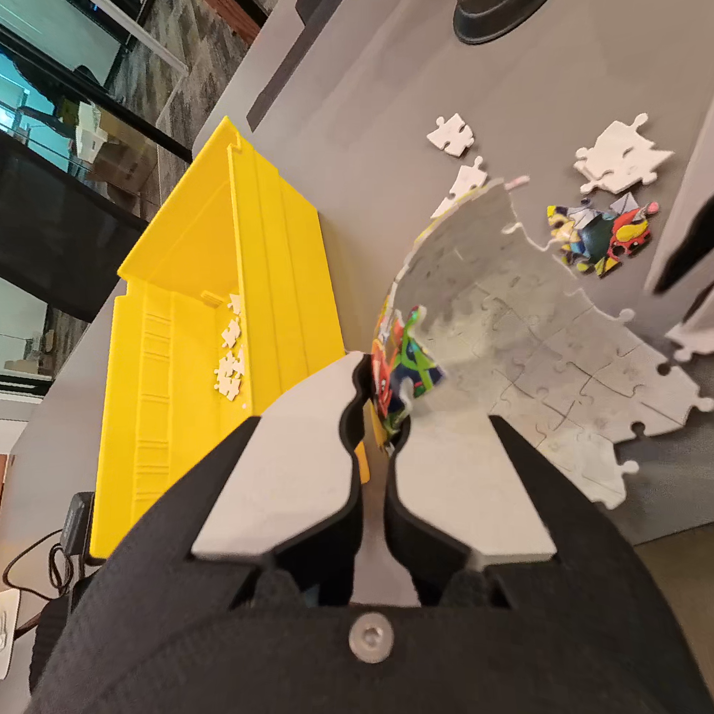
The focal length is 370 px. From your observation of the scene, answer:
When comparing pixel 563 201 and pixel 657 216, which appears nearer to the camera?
pixel 657 216

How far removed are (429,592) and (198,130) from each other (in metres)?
3.499

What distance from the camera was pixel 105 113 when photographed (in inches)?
130.94

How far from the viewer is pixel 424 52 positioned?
32.4 centimetres

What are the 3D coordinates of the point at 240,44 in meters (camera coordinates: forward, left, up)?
(2.751, 0.788, 2.133)

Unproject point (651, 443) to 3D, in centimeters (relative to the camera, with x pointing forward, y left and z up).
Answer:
(15.2, -13.0, -3.9)

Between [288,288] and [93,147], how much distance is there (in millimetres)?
4040

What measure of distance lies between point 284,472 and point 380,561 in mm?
185

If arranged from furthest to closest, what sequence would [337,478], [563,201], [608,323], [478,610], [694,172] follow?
[563,201]
[608,323]
[694,172]
[337,478]
[478,610]

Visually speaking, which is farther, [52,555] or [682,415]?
[52,555]

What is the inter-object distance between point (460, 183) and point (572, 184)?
75 mm

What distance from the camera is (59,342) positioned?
14.824ft

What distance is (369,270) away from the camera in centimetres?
30.1

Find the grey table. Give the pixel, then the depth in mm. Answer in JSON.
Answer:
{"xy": [364, 136], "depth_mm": 352}

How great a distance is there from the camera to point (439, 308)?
17.1 cm

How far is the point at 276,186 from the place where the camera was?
318 millimetres

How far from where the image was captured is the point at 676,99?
7.22 inches

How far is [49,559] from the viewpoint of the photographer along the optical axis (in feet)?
2.057
